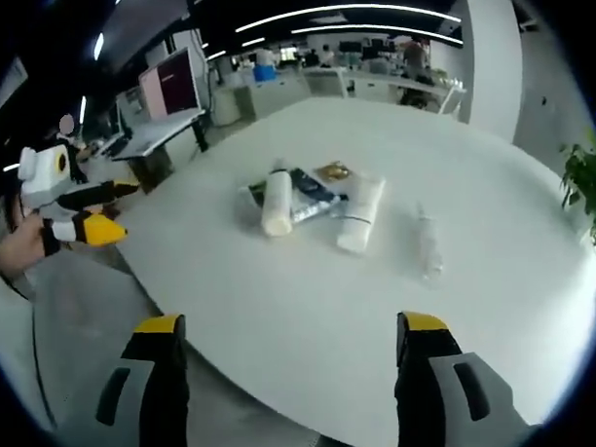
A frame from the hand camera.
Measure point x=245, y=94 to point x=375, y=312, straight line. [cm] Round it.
~360 cm
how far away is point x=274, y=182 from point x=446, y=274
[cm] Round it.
~30 cm
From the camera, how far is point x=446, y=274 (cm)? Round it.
~22 cm
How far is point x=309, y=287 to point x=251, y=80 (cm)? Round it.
~329 cm
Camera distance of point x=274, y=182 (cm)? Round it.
~34 cm
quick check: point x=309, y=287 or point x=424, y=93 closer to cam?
Point x=309, y=287
